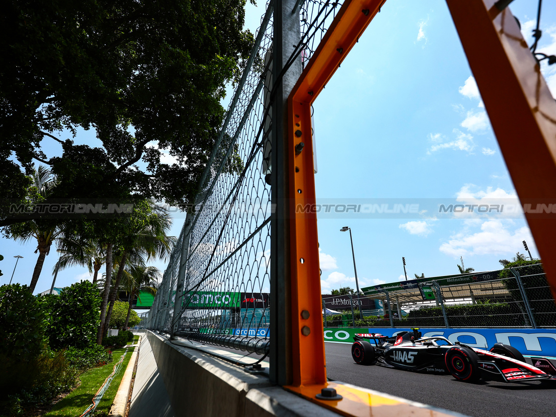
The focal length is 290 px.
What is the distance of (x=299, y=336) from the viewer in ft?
4.09

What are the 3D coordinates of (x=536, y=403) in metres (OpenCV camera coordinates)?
(2.75, 2.07, 2.97)

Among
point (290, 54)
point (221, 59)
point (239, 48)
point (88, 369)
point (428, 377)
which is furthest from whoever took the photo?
point (88, 369)

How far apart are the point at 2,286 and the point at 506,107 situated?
329 inches

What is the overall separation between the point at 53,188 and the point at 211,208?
15.9ft

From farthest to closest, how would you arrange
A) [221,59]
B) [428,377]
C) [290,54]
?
1. [221,59]
2. [428,377]
3. [290,54]

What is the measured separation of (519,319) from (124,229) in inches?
455

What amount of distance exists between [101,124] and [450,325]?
13.3m

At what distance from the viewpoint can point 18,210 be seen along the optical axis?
720 centimetres

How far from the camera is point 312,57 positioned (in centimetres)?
140

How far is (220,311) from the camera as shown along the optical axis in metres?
2.87

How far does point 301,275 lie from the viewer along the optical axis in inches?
52.5

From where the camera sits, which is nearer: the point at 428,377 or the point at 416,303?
the point at 428,377

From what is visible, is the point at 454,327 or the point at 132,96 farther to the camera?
the point at 454,327

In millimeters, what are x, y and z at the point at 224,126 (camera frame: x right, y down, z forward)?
(-703, -1091, 3824)

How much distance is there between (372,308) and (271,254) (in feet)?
78.0

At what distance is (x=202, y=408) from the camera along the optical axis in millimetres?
1846

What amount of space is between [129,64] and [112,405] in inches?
277

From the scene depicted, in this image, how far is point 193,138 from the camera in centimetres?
716

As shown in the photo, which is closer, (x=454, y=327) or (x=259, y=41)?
(x=259, y=41)

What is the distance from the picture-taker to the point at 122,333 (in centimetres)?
2106

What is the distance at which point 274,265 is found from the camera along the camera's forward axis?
58.6 inches

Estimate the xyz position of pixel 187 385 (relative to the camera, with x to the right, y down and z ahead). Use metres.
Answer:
(-0.77, 1.52, 2.48)
